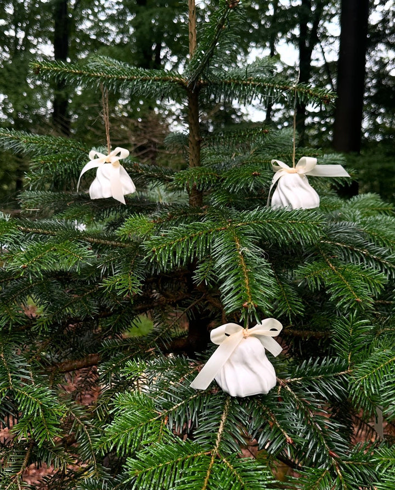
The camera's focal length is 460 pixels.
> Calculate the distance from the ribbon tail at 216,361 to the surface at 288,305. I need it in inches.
approximately 4 inches
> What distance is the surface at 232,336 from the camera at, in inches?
approximately 15 inches
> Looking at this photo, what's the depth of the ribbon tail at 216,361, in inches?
approximately 15 inches
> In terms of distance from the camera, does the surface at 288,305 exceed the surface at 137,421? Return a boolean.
true
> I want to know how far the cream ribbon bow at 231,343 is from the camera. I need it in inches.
approximately 15 inches
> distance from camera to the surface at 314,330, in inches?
approximately 20 inches
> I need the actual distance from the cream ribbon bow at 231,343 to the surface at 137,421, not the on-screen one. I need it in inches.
approximately 4 inches
